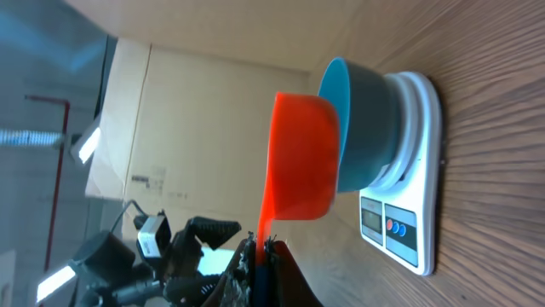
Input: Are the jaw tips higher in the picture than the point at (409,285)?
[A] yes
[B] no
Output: [A]
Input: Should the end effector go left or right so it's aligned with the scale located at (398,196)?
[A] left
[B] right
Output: [B]
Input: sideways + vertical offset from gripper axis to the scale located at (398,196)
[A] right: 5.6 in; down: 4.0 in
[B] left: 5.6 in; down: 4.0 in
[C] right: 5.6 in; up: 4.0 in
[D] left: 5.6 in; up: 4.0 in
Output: [A]
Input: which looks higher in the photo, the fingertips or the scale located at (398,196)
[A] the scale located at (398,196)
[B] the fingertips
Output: [A]
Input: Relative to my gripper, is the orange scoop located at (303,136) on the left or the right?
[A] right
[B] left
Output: [A]
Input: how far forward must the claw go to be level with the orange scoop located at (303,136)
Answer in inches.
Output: 0.6 in.
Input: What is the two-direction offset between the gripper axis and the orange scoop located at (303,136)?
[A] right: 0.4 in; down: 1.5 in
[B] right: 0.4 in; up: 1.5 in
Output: [B]
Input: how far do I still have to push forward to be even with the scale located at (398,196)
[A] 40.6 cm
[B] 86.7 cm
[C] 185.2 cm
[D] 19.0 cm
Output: [D]
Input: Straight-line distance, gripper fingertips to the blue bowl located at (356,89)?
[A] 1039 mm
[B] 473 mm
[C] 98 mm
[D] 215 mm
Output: [D]
